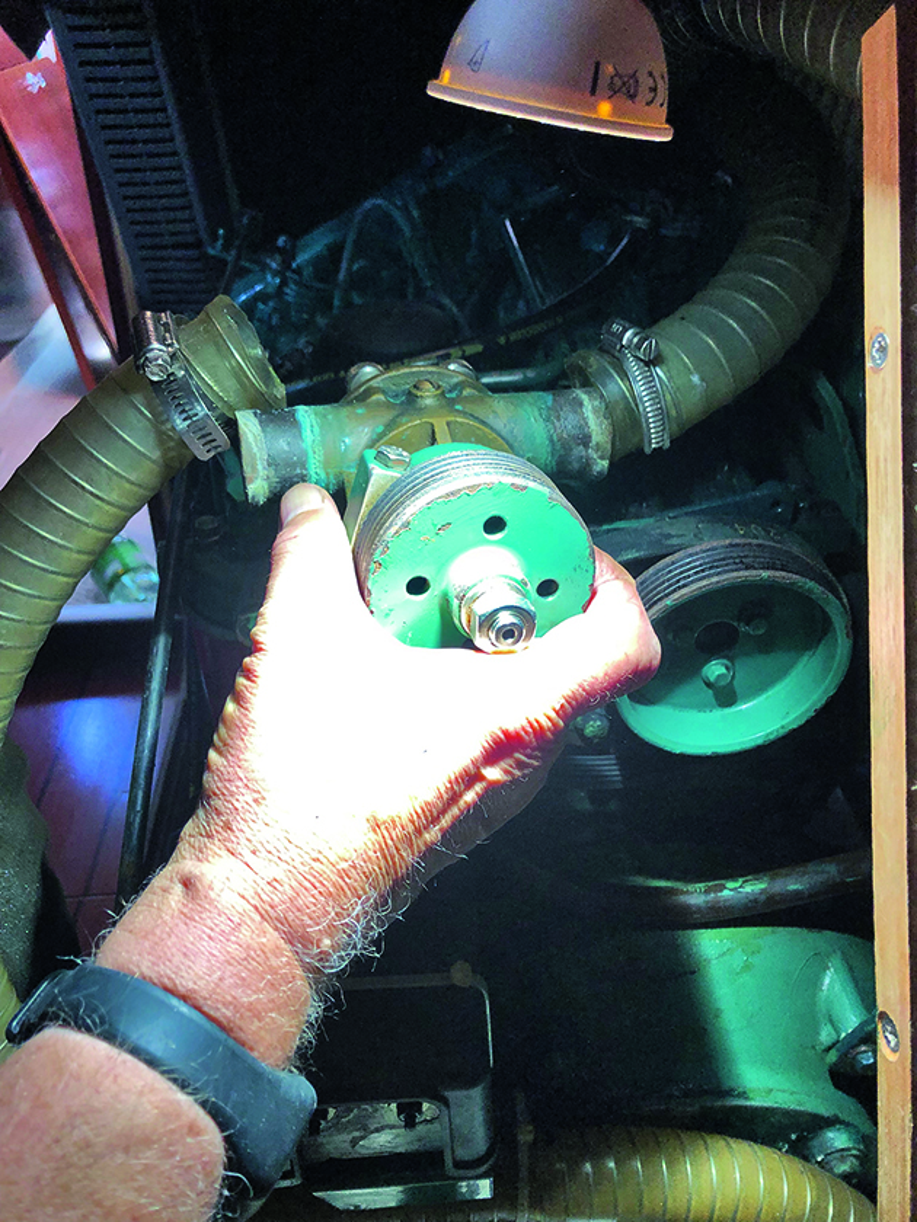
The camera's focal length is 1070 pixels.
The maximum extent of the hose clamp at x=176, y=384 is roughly 5.0 cm.
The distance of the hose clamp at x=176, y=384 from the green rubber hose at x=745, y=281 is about 20.1 cm.
